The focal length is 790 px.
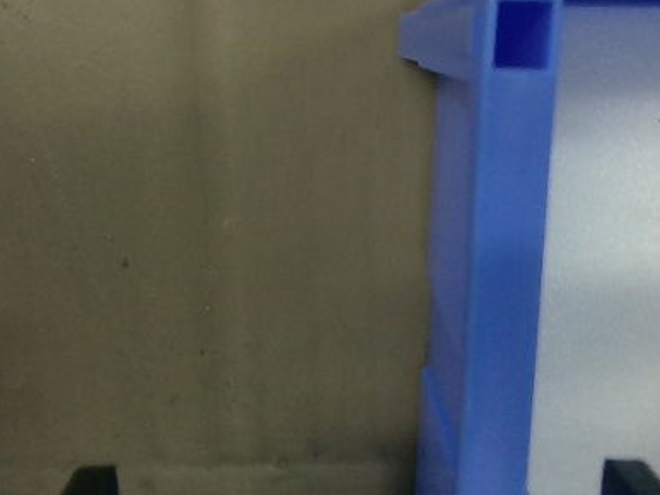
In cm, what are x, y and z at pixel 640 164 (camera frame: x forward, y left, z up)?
(24.3, -9.5, 2.5)

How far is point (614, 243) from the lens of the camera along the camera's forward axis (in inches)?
9.77

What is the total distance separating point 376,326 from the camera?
0.885ft

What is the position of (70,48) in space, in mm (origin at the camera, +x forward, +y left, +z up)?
(246, 83, 63)

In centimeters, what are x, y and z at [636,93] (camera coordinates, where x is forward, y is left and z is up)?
(24.1, -9.3, 4.7)

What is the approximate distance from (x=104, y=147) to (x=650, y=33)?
0.174 meters

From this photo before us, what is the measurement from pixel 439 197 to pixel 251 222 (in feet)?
0.203

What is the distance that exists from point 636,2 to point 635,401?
12.6 centimetres

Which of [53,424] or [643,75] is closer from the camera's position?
[643,75]

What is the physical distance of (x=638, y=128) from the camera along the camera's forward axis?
0.242 m

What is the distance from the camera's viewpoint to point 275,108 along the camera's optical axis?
0.251 metres

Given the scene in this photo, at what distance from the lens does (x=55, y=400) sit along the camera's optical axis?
27.6 centimetres

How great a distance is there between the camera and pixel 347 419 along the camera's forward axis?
278mm

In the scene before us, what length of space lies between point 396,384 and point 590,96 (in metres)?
0.114

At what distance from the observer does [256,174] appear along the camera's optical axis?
25.7 centimetres

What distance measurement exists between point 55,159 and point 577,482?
0.660 ft

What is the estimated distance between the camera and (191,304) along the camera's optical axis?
0.878 feet

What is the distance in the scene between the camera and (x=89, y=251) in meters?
0.263

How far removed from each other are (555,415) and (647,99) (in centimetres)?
10.6
